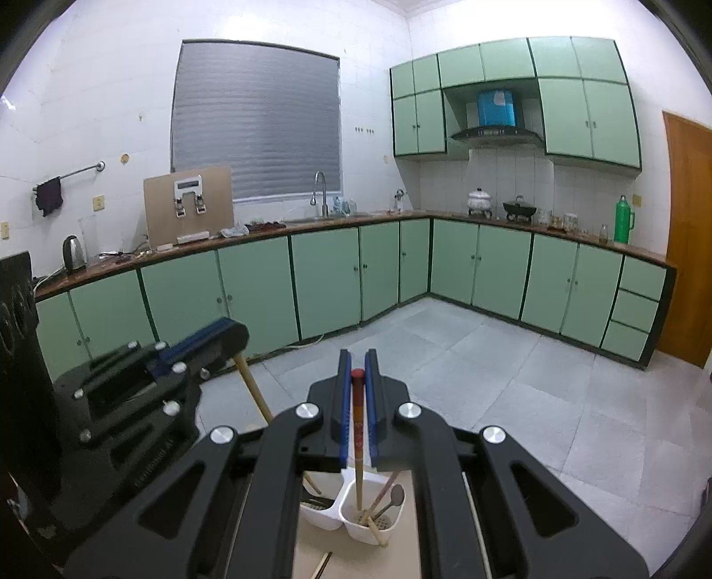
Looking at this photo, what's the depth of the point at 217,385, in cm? 135.4cm.
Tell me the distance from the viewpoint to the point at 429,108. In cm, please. 204.0cm.
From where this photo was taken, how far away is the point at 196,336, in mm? 131mm.
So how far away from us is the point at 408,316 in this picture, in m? 2.176m.
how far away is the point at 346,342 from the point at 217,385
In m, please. 0.883m.
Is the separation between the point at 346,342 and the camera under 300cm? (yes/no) Yes.
